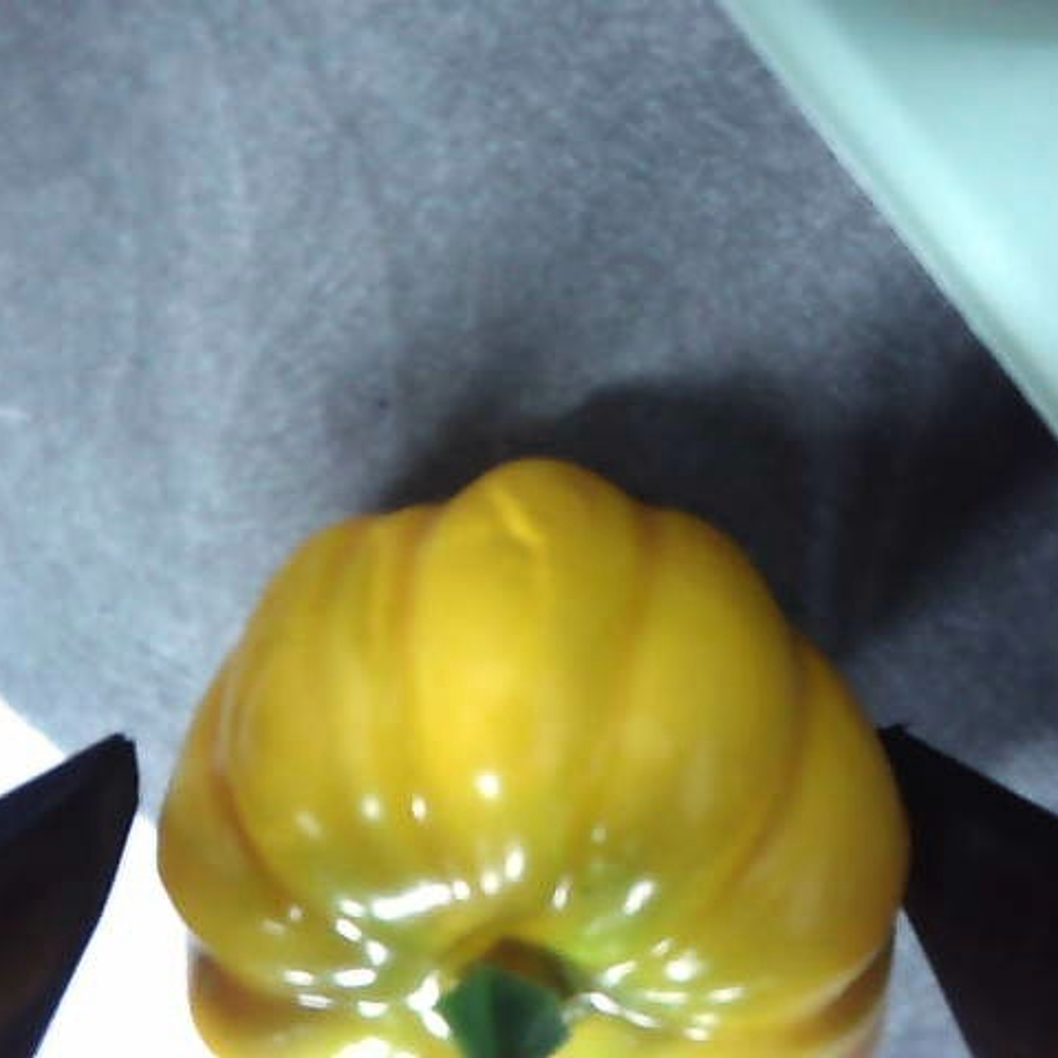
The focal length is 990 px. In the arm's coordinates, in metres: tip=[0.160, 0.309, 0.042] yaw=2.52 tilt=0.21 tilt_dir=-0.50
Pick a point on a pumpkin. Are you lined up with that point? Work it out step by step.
Pumpkin: at (530, 748)
Going straight down, the gripper lands at: (510, 764)
Offset right in the picture ≈ 0.007 m
Offset up in the picture ≈ 0.025 m
Picture right, in the arm's axes = (cos(yaw), sin(yaw)) = (cos(2.52), sin(2.52)) = (-0.813, 0.582)
Picture up, in the arm's axes = (-sin(yaw), cos(yaw)) = (-0.582, -0.813)
Move = offset right × picture right + offset up × picture up = 0.007 × (-0.813, 0.582) + 0.025 × (-0.582, -0.813) = (-0.020, -0.016) m
Target = tip + move = (0.160, 0.309) + (-0.020, -0.016) = (0.140, 0.293) m
Length of the move = √((-0.020)² + (-0.016)²) = 0.026 m
Lined up (within 0.02 m)? 0.026 ≥ 0.02, so no
